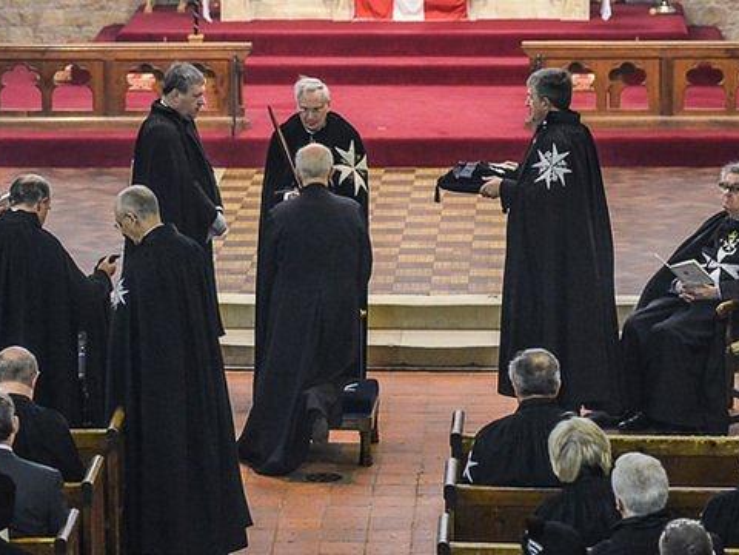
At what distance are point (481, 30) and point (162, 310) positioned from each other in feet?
36.4

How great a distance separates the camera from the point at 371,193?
650 inches

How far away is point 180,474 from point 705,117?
8.96 m

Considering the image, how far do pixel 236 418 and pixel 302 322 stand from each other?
1.34 m

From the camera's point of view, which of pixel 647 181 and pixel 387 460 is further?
pixel 647 181

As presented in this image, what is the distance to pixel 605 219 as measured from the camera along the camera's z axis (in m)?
11.3

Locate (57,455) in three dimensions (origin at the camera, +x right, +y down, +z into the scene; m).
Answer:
(-1.23, 0.70, 8.83)

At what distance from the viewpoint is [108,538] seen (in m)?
9.50

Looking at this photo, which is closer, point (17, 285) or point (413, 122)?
point (17, 285)

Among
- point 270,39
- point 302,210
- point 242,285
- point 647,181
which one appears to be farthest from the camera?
point 270,39

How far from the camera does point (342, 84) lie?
64.5ft

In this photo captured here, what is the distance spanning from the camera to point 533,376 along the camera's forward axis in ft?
29.4

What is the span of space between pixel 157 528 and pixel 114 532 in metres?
0.31

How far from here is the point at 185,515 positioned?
32.0 ft

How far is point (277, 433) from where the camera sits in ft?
36.9

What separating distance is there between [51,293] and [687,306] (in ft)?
11.1

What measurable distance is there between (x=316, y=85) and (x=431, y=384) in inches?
82.5

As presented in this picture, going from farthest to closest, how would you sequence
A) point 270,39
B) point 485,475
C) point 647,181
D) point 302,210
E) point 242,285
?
point 270,39 → point 647,181 → point 242,285 → point 302,210 → point 485,475

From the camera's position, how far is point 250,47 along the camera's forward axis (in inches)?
687

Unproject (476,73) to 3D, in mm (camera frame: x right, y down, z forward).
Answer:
(937, -1787, 19678)

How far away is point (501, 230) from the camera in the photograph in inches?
603

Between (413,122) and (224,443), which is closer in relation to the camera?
(224,443)

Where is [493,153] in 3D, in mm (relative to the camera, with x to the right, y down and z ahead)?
(953, -953, 17271)
